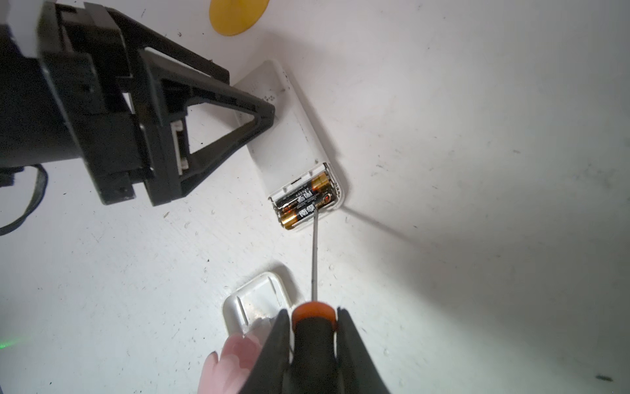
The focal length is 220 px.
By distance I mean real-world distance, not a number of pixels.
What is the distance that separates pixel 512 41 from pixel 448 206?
0.359ft

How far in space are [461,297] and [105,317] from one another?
0.316m

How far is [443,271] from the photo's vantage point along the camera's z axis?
0.136 m

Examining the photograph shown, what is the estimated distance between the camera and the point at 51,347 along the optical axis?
0.786ft

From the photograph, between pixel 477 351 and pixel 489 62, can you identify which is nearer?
pixel 477 351

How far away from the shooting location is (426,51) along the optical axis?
0.160 meters

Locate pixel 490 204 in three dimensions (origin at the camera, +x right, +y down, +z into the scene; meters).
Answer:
(0.107, 0.006, 0.134)

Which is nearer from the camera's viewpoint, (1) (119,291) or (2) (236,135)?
(2) (236,135)

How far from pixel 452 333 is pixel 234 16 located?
1.015ft

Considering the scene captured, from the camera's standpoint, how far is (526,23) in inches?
5.61

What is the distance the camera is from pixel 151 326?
0.660ft

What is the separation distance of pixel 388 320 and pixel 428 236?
5.7 cm

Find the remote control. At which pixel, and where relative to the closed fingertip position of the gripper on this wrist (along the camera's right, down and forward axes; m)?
(289,136), offset (-0.017, -0.090, 0.072)

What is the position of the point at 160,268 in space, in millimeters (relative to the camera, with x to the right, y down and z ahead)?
(-144, 66, 208)

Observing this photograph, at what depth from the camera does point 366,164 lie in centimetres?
16.1

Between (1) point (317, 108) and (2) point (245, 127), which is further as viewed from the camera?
(1) point (317, 108)

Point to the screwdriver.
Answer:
(315, 259)

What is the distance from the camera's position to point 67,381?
22.4 centimetres

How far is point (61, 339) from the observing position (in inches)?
9.30
